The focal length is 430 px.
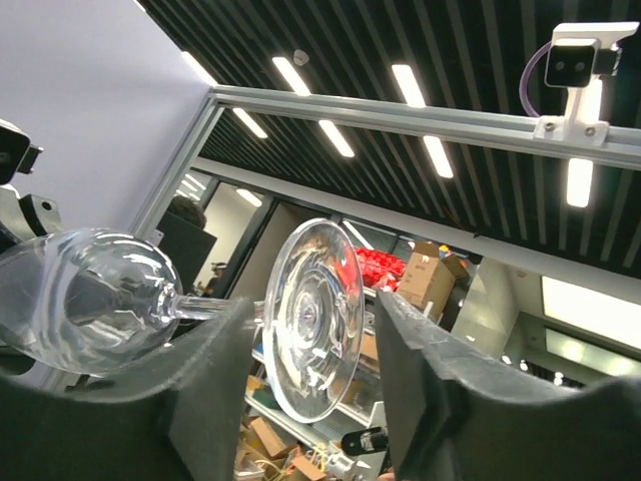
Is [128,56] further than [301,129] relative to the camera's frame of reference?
No

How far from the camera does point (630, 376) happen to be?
33 millimetres

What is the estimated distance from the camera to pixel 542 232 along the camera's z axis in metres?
3.360

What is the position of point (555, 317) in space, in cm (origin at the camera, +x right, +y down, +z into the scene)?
(229.7, 75.0, 416.6)

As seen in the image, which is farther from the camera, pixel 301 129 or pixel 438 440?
pixel 301 129

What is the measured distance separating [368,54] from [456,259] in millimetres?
1952

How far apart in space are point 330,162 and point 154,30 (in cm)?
329.8

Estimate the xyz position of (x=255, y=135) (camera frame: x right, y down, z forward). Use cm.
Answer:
(-62.3, -100.7, 416.3)

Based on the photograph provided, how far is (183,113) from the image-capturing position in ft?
2.603

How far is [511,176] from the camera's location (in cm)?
283.0

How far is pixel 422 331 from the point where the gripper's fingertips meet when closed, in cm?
5.4

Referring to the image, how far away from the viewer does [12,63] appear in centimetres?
56.9

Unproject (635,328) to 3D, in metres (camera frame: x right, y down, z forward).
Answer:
(2.678, 0.745, 3.601)

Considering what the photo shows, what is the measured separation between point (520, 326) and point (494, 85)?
113.78 inches

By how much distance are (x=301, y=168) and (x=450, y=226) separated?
156.2cm

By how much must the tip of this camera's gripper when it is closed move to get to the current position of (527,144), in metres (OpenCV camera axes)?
(0.250, -0.135, 0.366)

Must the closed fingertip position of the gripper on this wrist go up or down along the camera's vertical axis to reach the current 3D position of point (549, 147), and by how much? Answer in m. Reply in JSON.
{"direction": "up", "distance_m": 0.128}

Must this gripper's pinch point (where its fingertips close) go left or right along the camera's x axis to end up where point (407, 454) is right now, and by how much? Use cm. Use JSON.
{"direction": "right", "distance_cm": 2.0}

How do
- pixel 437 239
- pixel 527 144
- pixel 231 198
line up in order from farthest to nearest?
pixel 231 198, pixel 437 239, pixel 527 144

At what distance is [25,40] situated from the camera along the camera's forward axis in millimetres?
571

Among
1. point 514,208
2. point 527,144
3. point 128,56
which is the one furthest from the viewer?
point 514,208

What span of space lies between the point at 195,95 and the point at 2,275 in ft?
2.192

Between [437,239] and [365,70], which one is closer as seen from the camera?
[365,70]

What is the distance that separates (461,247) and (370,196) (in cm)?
98.6

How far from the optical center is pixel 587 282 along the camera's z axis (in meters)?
3.451

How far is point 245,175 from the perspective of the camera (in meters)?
4.658

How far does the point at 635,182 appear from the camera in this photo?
2.398m
